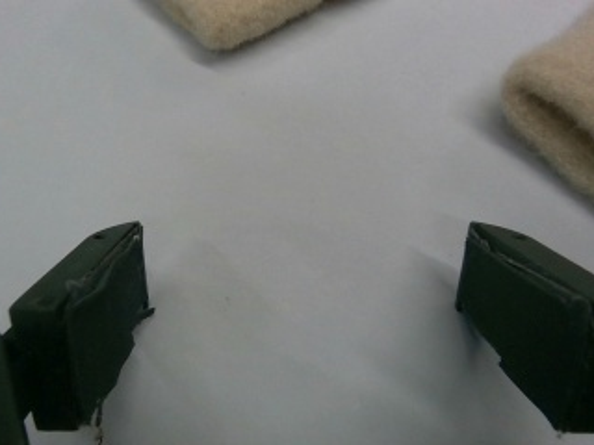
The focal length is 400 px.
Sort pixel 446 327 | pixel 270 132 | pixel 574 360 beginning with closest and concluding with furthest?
pixel 574 360
pixel 446 327
pixel 270 132

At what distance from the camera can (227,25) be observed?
138 mm

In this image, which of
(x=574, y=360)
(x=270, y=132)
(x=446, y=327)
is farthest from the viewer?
(x=270, y=132)

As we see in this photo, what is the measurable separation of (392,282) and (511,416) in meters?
0.040

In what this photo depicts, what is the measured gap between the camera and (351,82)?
147mm

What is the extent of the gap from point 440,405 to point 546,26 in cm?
15.9

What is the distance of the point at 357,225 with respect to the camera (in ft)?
0.360

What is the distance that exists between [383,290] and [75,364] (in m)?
0.079

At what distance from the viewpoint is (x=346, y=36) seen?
6.23 inches

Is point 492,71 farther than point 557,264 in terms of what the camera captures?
Yes

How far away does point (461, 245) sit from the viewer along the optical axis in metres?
0.111

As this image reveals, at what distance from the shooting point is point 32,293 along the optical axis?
0.061 metres

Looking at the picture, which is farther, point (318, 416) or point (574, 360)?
point (318, 416)

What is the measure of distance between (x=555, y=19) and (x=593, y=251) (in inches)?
4.48

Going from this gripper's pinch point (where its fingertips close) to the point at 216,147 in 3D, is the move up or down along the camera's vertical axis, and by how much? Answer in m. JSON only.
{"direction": "up", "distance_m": 0.033}

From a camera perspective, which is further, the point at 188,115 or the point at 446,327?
the point at 188,115

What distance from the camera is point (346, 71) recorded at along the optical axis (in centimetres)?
14.9

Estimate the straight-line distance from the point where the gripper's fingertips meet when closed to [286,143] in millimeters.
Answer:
40

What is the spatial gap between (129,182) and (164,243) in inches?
0.91

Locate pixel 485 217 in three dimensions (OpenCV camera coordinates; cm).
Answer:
(5.1, -0.1, 11.4)

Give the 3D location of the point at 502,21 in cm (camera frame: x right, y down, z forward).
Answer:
(8.3, -8.2, 16.9)

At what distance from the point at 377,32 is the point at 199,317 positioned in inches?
5.03

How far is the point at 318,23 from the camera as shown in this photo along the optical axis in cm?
16.1

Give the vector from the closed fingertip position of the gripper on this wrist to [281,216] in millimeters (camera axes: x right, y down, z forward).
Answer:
(-5, -10, -7)

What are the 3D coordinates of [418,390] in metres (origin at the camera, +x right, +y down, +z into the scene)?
(0.030, 0.042, 0.103)

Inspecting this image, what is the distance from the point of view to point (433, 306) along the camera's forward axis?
10.3 centimetres

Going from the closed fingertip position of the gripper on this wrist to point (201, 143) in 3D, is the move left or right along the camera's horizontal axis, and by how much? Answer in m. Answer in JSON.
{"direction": "left", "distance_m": 0.032}
